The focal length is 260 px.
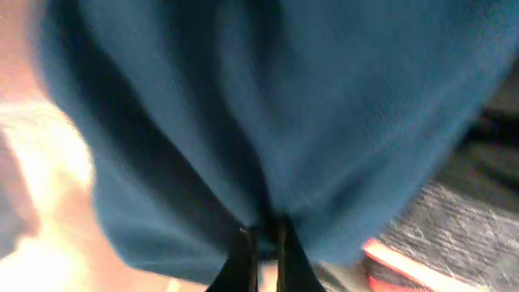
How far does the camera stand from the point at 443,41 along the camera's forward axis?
8.1cm

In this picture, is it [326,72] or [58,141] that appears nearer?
[326,72]

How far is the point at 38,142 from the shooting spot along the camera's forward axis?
0.678ft

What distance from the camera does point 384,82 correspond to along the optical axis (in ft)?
0.294

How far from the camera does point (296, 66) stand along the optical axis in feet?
0.319

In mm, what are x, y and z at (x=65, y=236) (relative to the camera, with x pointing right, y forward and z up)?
(-175, 237, -83)

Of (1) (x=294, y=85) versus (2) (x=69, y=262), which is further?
(2) (x=69, y=262)

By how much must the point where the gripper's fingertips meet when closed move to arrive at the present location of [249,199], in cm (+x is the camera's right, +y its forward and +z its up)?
(-0.3, 1.5, 1.2)

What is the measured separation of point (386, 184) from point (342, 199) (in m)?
0.019

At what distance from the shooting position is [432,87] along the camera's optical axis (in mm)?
86

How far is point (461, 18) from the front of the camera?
7.7 centimetres

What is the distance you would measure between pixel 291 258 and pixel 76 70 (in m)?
0.112

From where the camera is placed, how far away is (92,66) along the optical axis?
0.110 m

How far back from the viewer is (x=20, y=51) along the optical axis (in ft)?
0.600

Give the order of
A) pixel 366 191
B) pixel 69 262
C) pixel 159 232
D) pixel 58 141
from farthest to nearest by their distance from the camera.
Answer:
pixel 69 262, pixel 58 141, pixel 159 232, pixel 366 191

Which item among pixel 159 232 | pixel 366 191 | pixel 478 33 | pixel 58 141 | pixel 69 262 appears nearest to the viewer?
pixel 478 33

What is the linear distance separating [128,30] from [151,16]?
0.012 meters

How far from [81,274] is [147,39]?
25.7cm

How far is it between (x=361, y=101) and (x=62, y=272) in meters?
0.310

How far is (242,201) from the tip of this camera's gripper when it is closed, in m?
0.019

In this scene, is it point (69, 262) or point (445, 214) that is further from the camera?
point (69, 262)

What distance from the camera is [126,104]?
11.4 centimetres

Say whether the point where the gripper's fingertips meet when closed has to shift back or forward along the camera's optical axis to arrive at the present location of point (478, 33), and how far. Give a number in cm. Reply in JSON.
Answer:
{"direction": "back", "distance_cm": 1.8}

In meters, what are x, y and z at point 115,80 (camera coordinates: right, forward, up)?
(-0.061, 0.112, 0.028)

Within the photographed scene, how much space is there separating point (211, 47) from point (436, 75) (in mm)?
79

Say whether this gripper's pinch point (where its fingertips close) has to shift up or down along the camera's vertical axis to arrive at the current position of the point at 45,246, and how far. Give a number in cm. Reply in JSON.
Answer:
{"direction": "down", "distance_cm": 6.0}

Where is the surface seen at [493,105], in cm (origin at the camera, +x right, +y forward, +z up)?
(8.0, 8.8, 1.3)
